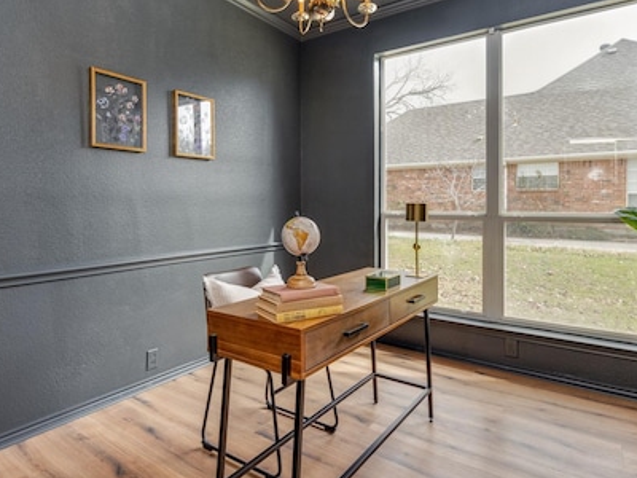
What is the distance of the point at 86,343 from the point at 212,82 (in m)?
2.01

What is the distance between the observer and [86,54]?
236cm

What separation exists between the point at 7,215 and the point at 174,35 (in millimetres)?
1612

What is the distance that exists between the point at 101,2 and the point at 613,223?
139 inches

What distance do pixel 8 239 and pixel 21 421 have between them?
95 cm

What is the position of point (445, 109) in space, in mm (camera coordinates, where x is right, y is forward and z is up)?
(1035, 3403, 1075)

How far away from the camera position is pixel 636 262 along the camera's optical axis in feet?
9.14

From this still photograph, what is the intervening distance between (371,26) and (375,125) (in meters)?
0.87

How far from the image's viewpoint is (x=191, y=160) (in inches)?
120

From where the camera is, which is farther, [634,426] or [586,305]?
[586,305]

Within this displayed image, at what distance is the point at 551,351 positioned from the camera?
2.99 metres

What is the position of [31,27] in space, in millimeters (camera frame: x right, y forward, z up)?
(-1521, 2108, 1119)

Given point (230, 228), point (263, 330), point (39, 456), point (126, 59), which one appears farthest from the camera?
point (230, 228)

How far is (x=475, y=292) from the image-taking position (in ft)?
11.0

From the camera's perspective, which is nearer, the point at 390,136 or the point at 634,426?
the point at 634,426

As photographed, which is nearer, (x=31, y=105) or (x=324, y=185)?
(x=31, y=105)

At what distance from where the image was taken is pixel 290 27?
3804mm

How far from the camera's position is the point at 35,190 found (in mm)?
2183

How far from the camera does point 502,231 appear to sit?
3.19 meters

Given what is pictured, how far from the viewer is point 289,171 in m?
3.98

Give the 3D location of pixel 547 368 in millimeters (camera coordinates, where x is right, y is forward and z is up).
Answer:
(1576, 3020, -884)

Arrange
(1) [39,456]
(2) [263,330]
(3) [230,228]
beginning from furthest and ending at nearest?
(3) [230,228]
(1) [39,456]
(2) [263,330]

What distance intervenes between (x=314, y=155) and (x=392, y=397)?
7.45 feet
